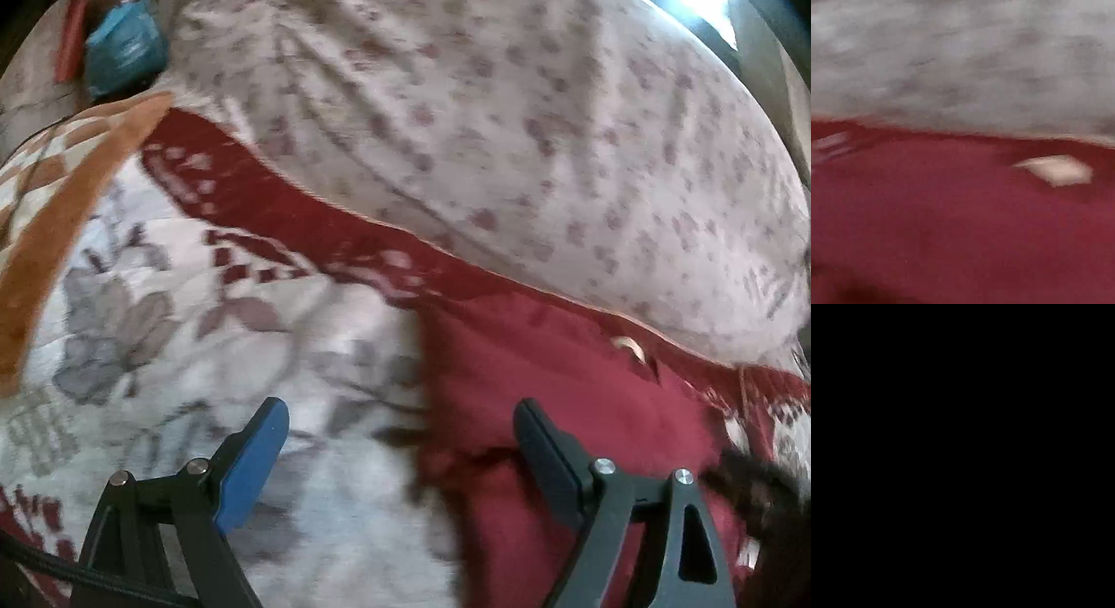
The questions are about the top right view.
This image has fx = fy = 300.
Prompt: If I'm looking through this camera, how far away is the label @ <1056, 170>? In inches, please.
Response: 9.9 in

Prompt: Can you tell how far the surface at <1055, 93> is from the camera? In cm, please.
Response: 32.0 cm

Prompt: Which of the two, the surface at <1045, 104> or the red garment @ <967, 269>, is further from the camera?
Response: The surface at <1045, 104>

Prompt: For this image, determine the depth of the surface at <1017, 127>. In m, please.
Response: 0.347 m

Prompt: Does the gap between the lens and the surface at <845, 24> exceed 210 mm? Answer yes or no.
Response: Yes

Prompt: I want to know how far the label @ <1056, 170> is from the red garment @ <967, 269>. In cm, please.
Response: 12.4 cm

